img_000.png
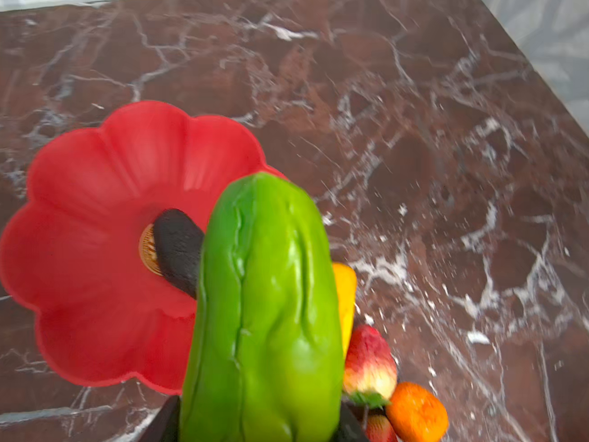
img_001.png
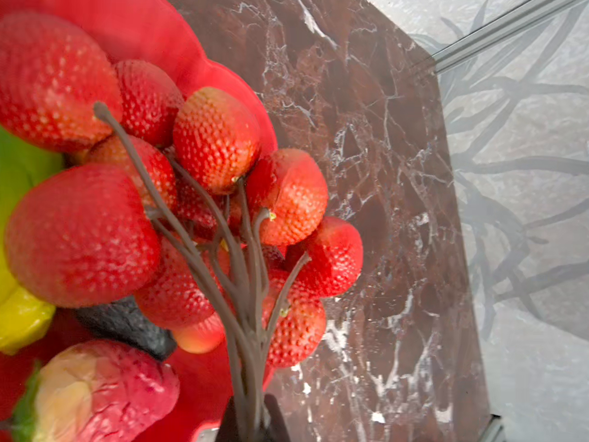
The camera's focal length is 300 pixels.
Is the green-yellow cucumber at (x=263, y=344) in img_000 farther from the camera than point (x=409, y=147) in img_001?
No

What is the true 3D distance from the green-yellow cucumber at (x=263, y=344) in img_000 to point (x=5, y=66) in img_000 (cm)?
44.9 cm

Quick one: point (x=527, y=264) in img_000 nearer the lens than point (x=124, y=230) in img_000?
No

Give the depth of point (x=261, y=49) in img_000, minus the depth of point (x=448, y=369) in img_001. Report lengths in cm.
-8.6 cm

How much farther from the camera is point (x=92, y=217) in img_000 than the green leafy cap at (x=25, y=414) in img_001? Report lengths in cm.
16.9 cm

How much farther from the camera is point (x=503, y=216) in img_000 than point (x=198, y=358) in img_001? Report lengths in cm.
26.8 cm

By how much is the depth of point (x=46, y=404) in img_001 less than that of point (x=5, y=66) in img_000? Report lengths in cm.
21.1 cm

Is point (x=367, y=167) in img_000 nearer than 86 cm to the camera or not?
Yes

